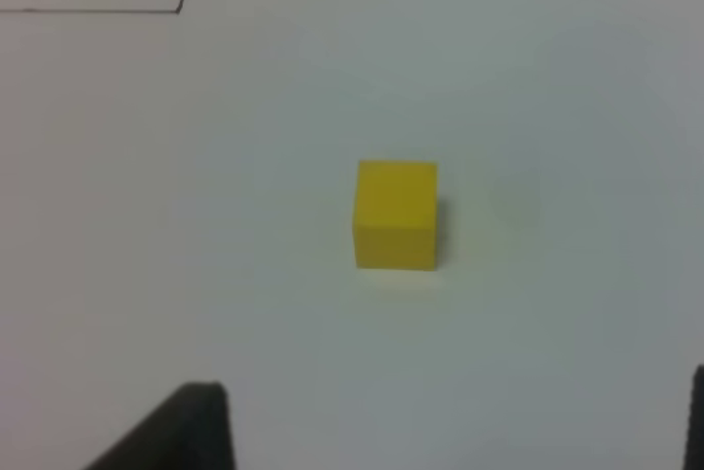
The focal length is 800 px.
Compute the distance between the fingertips and the yellow cube at pixel (x=395, y=211). Give it in cm. Return JSON.
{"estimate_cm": 26.6}
